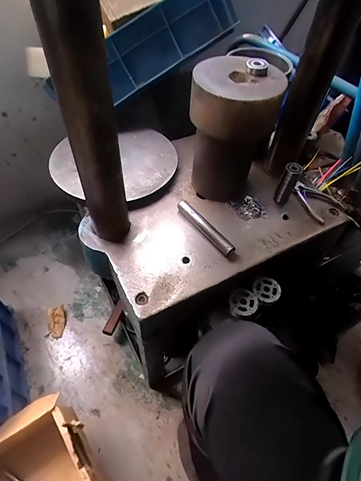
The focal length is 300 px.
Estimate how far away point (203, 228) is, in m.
0.550
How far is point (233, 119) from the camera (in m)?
0.483
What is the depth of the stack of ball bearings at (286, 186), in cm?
58.5
